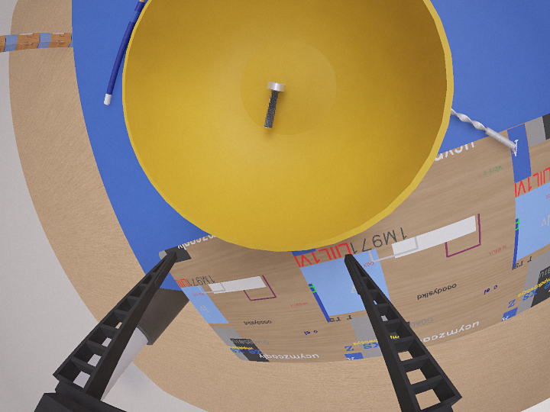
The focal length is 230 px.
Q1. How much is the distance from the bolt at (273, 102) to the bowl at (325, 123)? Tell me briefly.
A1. It's about 0.035 m.

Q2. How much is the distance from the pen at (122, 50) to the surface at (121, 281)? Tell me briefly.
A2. It's about 2.198 m.

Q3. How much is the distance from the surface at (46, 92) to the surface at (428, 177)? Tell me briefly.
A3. It's about 2.722 m.

